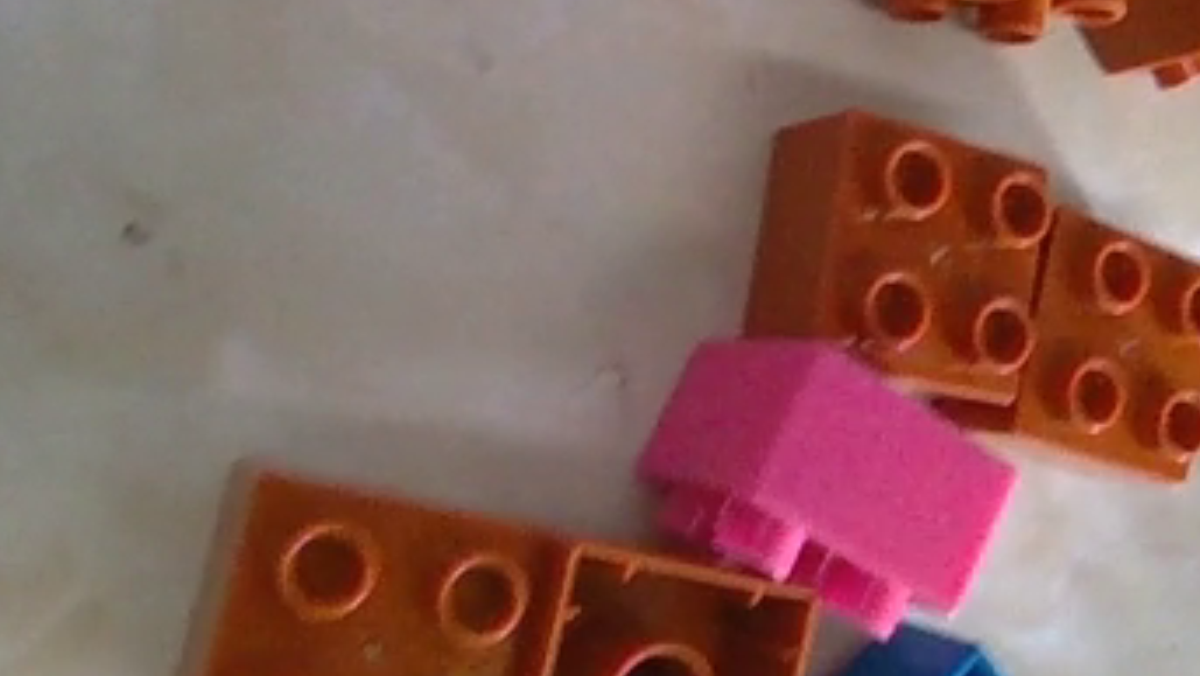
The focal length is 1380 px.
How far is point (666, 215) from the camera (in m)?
0.178
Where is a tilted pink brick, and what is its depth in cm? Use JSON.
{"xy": [823, 464], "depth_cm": 15.1}
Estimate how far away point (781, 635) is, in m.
0.158
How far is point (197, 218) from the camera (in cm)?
15.2
